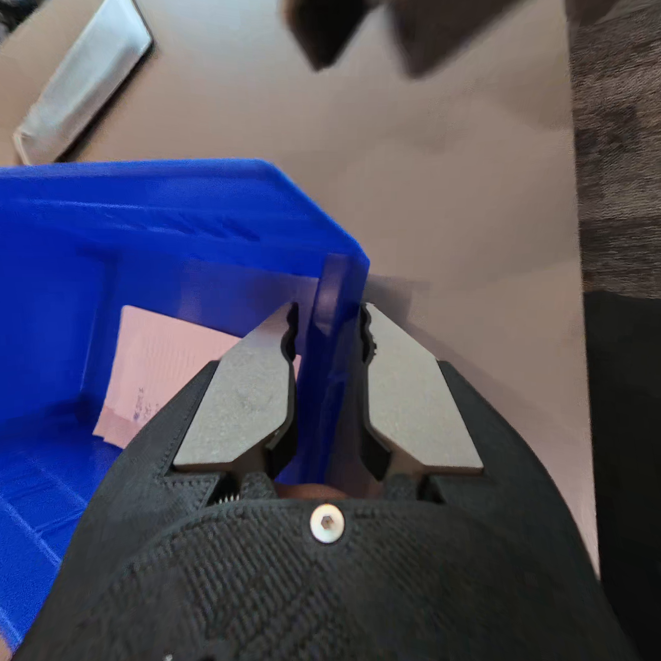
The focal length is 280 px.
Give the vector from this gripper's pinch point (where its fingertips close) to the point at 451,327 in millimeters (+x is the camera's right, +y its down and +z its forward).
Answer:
(68, 13, 3)

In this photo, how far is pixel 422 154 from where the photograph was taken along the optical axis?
6.58 inches

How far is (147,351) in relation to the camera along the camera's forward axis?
0.253 metres

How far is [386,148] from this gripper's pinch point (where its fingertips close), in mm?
110

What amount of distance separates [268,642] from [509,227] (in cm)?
17.9

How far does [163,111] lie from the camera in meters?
0.264

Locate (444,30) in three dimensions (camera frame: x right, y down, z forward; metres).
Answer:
(0.068, -0.179, 0.166)

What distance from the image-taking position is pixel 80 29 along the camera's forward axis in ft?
1.091

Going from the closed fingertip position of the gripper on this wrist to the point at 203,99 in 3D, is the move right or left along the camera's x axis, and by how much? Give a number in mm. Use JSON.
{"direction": "left", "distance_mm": 111}

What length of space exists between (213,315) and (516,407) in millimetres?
210

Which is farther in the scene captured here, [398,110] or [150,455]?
[398,110]

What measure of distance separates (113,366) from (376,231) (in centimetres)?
27.2

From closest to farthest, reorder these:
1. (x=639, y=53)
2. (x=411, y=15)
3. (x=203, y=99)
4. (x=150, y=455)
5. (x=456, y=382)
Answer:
(x=150, y=455) < (x=456, y=382) < (x=411, y=15) < (x=203, y=99) < (x=639, y=53)

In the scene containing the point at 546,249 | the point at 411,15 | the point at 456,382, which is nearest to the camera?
the point at 456,382

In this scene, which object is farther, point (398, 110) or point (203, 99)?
point (203, 99)

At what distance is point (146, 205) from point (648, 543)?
32.4 cm

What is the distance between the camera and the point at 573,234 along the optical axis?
136 millimetres

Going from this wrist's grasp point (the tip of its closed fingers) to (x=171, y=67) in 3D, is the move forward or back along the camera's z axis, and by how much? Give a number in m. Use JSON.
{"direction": "forward", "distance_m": 0.110}

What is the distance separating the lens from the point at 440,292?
0.520 ft

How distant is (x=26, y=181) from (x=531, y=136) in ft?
0.857

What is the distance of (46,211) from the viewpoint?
0.187 meters

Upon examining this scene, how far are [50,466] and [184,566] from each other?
27.4 cm

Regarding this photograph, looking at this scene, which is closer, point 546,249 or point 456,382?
point 456,382

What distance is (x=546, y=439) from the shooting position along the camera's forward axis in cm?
13.5

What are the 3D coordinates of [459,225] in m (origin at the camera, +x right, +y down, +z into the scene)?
(0.073, -0.059, 0.157)

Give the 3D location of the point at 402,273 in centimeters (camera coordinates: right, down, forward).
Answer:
(4.4, -3.4, 16.8)

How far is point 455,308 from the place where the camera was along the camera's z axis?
0.509 ft
